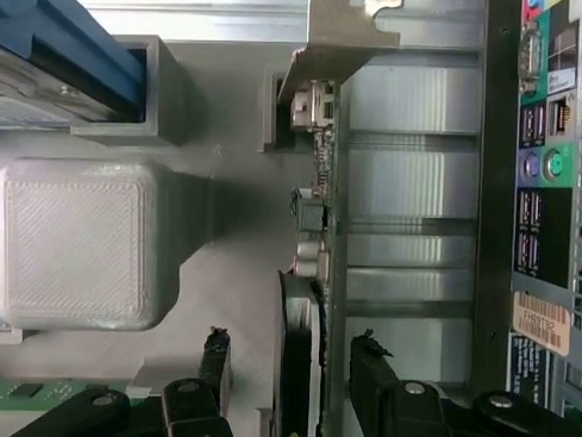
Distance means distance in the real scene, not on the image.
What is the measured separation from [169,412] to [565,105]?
17.1cm

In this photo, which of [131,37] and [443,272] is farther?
[443,272]

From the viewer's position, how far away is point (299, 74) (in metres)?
0.12

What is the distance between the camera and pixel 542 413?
0.10 meters

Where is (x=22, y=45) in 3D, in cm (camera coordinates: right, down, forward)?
(-5.6, -3.6, 9.3)

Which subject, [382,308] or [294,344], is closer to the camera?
[294,344]

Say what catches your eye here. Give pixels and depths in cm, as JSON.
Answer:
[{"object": "standing gpu", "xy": [301, 384], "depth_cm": 14.4}]

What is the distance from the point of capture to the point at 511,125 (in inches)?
8.17

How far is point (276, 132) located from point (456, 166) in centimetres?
9.3

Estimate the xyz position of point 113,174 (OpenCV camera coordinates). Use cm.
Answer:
(-2.9, -0.7, 7.4)

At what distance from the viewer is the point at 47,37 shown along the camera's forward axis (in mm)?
102

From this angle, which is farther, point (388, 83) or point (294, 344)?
point (388, 83)

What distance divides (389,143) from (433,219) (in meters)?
0.04

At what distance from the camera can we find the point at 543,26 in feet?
0.62

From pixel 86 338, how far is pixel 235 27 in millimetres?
161

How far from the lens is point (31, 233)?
7.4 cm

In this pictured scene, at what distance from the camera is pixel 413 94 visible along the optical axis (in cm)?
22.2

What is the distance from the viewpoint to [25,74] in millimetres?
108
